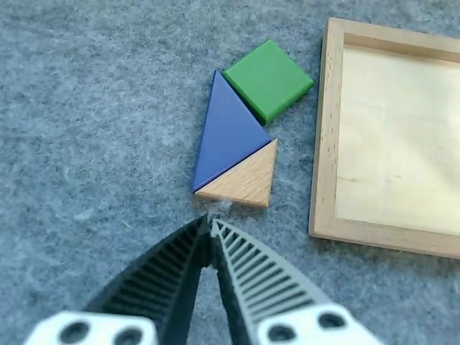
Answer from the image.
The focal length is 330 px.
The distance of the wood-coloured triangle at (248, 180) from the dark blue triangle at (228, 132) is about 24 millimetres.
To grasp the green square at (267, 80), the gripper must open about 33 millimetres.
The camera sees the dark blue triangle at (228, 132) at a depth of 152 millimetres.
